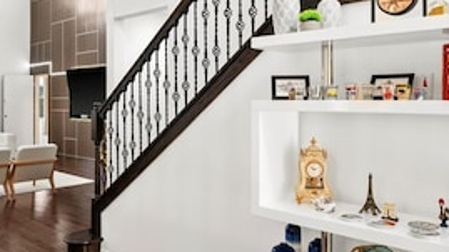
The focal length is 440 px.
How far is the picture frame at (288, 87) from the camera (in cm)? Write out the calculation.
Opposite edges: (270, 87), (309, 87)
Real size ≈ 21.4 cm
Size in pixels = 309 - 270 = 39 px
Depth = focal length · real size / size in pixels = 440 · 21.4 / 39 = 241.4 cm
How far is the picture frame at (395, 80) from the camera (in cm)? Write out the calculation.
Opposite edges: (370, 79), (414, 79)
Real size ≈ 21.3 cm
Size in pixels = 414 - 370 = 44 px
Depth = focal length · real size / size in pixels = 440 · 21.3 / 44 = 213.0 cm
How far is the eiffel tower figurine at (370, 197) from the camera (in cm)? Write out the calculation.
Opposite edges: (371, 173), (362, 214)
Real size ≈ 20.5 cm
Size in pixels = √((371 - 362)² + (214 - 173)²) = 42 px
Depth = focal length · real size / size in pixels = 440 · 20.5 / 42 = 214.8 cm
